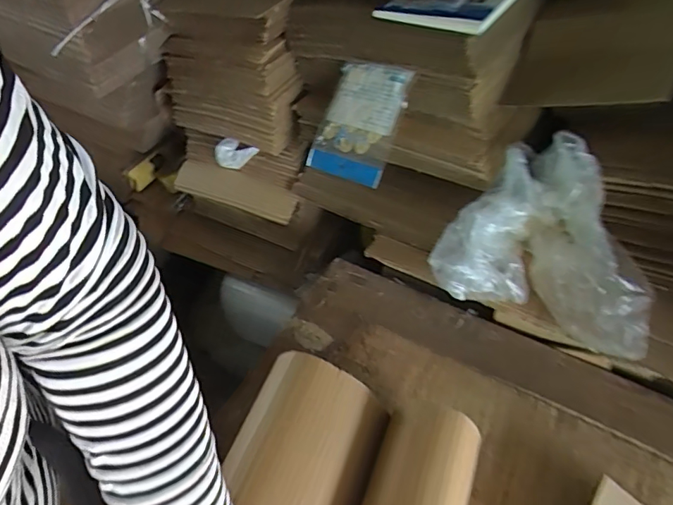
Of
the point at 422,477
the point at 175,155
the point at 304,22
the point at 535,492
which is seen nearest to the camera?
the point at 422,477

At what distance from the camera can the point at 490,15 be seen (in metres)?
0.646

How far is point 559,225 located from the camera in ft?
2.263

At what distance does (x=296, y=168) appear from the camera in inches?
33.84

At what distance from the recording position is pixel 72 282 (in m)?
0.245

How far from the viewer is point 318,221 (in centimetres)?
84.6

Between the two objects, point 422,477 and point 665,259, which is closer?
point 422,477

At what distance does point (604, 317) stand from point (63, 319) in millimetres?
589

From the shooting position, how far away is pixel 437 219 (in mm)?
740

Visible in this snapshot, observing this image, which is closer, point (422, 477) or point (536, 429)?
point (422, 477)

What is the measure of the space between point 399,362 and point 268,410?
0.739 ft

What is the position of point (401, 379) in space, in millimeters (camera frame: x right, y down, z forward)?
(85, 170, 650)

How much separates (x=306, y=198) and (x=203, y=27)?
40.2 cm

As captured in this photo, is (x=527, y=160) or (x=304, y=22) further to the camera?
(x=304, y=22)

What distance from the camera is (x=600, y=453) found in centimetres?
59.5

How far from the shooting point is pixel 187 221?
1037mm

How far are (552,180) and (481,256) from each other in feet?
0.497

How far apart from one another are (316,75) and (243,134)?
0.554 feet

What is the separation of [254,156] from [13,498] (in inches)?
27.82

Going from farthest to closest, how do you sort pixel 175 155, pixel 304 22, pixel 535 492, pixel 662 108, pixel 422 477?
pixel 175 155 > pixel 304 22 > pixel 662 108 > pixel 535 492 > pixel 422 477

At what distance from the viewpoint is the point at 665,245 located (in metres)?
0.667

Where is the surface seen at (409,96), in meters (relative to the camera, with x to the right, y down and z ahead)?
(0.109, -0.239, 0.741)

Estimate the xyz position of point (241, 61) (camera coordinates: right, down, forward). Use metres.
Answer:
(-0.173, -0.344, 0.847)
